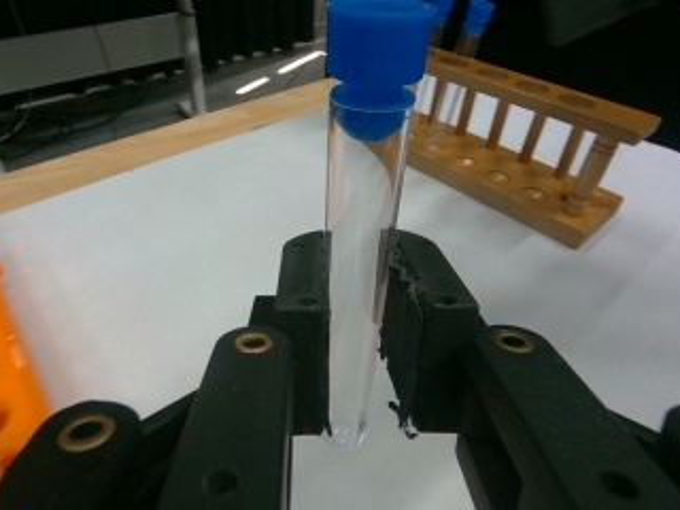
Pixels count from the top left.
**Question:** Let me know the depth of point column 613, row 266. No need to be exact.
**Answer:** Depth: 12 in.

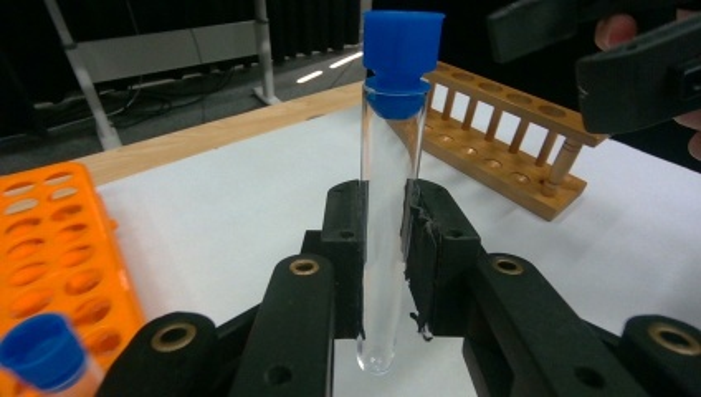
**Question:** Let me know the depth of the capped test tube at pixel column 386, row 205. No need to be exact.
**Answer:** Depth: 3 in.

